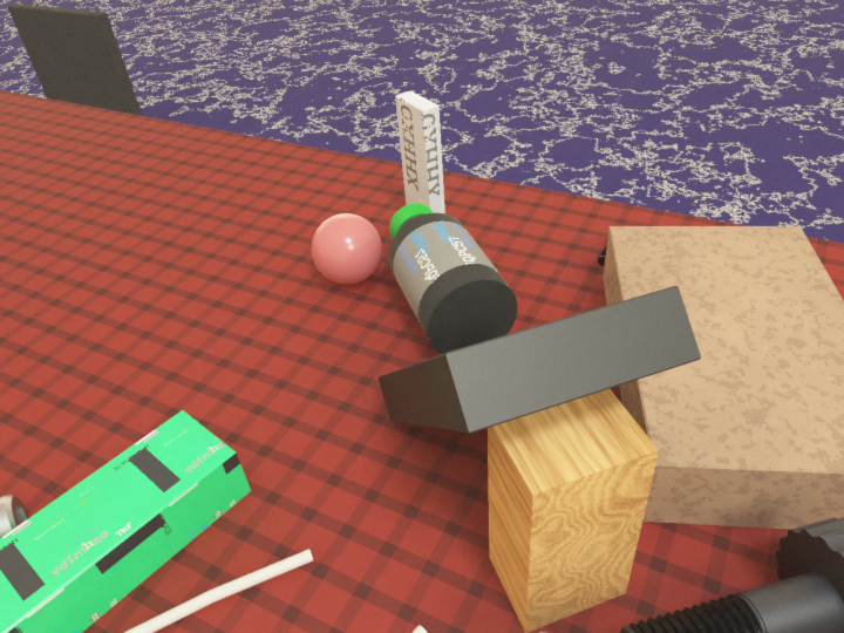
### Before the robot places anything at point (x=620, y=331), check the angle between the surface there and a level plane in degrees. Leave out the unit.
45

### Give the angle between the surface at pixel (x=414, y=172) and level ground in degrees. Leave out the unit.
90

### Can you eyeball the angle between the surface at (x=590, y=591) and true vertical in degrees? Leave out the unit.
0

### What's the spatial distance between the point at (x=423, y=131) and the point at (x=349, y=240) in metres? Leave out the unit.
0.081

